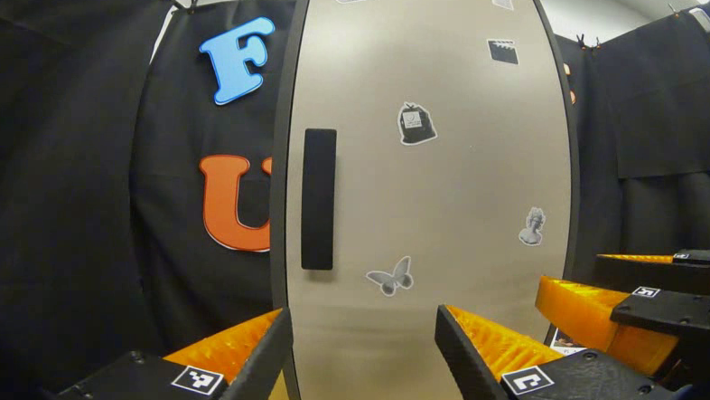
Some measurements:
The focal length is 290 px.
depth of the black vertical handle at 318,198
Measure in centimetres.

27.9

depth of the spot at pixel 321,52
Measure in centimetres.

29.2

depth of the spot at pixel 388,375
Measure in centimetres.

30.4

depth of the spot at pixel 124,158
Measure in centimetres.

64.1

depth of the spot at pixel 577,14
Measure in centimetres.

91.1

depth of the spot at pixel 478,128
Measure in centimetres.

30.0

